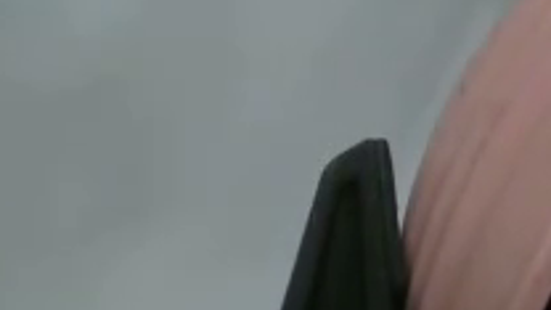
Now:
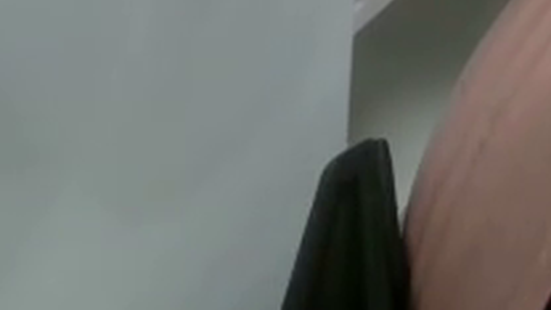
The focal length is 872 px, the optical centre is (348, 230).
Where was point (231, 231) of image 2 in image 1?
out of view
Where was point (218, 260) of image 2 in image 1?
out of view
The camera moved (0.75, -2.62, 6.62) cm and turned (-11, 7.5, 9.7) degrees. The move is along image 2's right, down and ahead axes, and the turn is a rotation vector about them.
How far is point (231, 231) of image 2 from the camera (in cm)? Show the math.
In image 1: out of view, so can't triangulate
Estimated depth ≈ 37.9 cm
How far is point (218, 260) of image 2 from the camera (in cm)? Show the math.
In image 1: out of view, so can't triangulate
Estimated depth ≈ 38.3 cm
